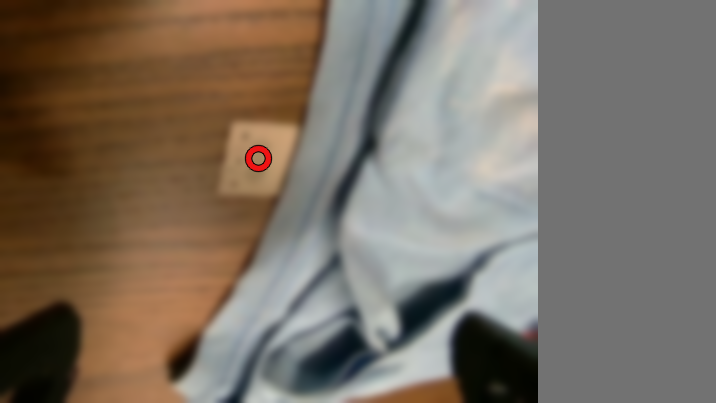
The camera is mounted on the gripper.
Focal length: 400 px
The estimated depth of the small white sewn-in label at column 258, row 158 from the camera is 13 centimetres.
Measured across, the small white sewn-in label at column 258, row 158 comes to 2 centimetres.
